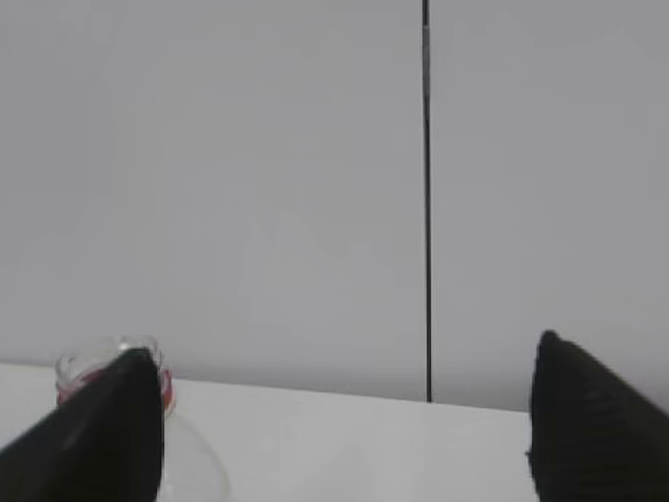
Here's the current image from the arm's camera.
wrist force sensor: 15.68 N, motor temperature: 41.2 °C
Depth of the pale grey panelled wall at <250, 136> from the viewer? roughly 48.5 cm
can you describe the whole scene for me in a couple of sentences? a white surface sits in front of a plain pale grey wall with a thin dark vertical line running down it. at the lower left there's a clear, bottle-like container with some red around its neck, partly hidden by a dark gripper finger. another dark finger pokes in at the lower right.
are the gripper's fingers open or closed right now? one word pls open
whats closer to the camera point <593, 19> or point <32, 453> point <32, 453>
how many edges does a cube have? a cube has 12 edges.
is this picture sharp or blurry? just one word blurry
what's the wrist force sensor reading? the wrist force sensor reads 15.68 N.
